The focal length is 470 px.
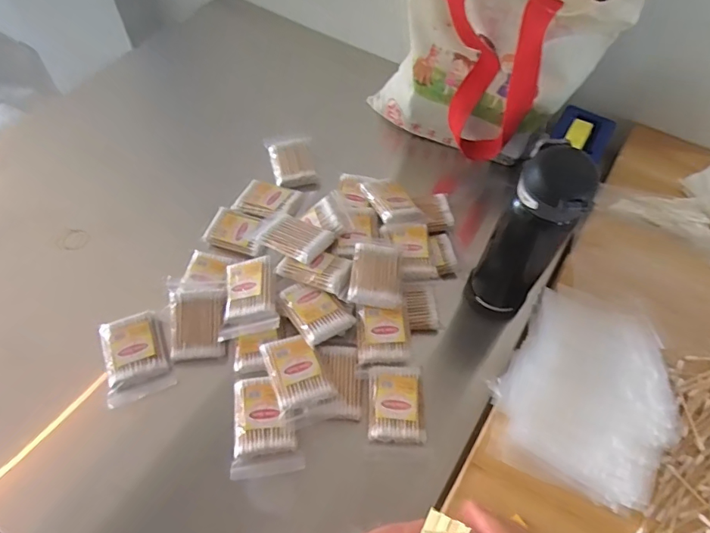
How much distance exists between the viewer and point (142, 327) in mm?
508

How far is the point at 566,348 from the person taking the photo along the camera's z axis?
0.44 meters

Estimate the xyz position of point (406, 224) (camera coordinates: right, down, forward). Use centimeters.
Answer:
(6.2, -5.1, 57.0)

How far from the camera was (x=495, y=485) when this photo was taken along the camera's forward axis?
39.8 centimetres

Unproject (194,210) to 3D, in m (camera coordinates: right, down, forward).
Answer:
(-0.357, -0.126, 1.055)

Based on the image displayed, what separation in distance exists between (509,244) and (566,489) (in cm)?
21.9

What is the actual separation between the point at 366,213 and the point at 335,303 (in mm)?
129

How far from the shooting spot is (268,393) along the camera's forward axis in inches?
18.54

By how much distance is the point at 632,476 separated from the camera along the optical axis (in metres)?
0.38

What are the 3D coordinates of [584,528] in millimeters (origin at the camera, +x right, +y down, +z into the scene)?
(185, 211, 380)

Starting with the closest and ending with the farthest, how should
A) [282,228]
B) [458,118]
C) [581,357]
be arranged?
[581,357]
[282,228]
[458,118]

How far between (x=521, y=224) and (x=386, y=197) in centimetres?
19.5

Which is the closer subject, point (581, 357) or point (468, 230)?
point (581, 357)

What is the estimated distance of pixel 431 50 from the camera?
0.60 meters

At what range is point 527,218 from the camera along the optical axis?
16.71 inches

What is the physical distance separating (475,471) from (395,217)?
29.0 centimetres

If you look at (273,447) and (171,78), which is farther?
(171,78)

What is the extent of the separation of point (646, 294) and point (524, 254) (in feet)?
0.51

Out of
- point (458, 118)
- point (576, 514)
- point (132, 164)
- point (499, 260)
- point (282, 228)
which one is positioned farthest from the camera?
point (132, 164)

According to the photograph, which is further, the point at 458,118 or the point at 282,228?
the point at 458,118

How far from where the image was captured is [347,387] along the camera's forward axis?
1.579 feet

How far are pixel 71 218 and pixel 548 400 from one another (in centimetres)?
83.8

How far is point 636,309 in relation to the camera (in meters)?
0.48
